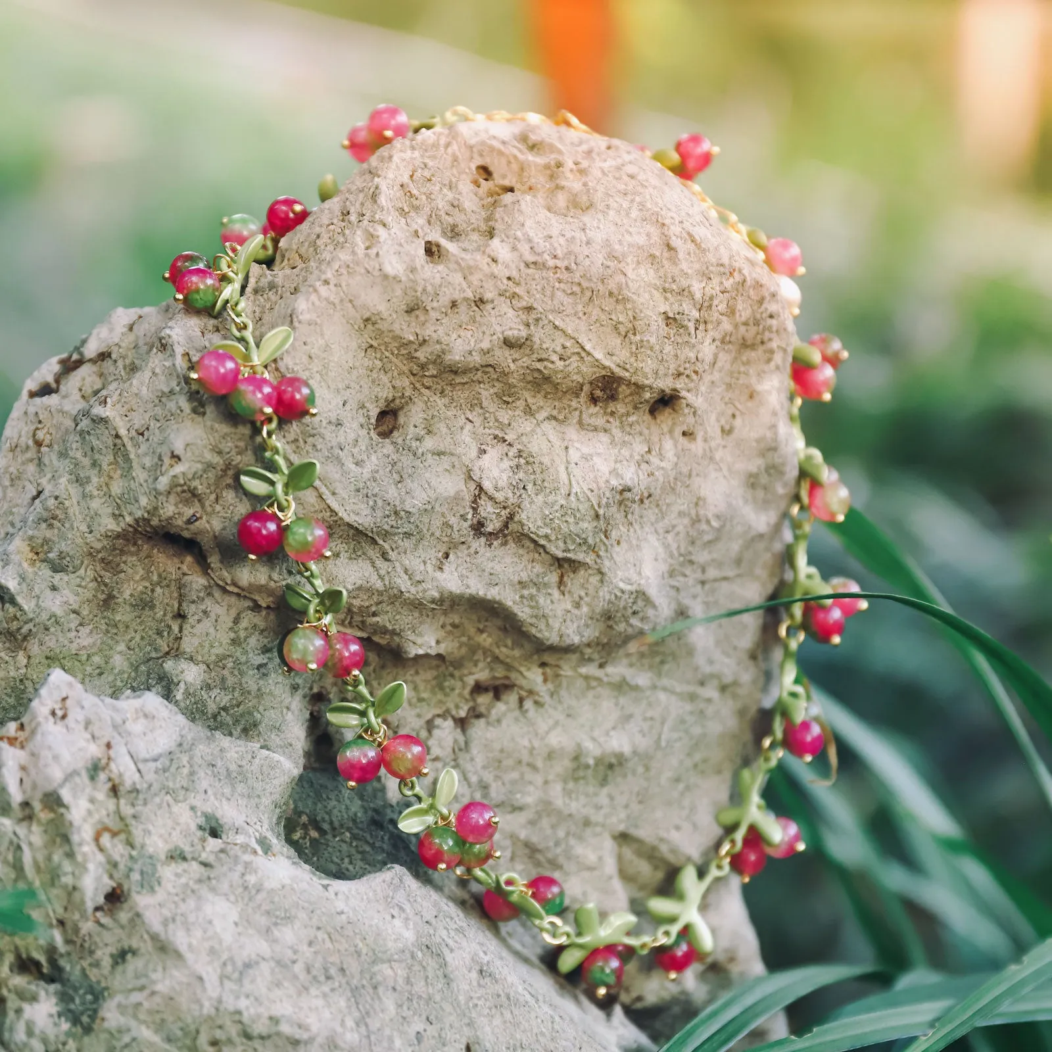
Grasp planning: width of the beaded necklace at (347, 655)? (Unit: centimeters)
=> Best guess: 11.1 cm.
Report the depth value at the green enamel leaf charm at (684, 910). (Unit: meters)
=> About 0.292 m from the camera.
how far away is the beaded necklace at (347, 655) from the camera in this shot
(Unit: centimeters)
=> It's 26.4 cm away.
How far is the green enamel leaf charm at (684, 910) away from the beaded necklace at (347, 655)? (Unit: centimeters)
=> Roughly 8.3 cm in a straight line.
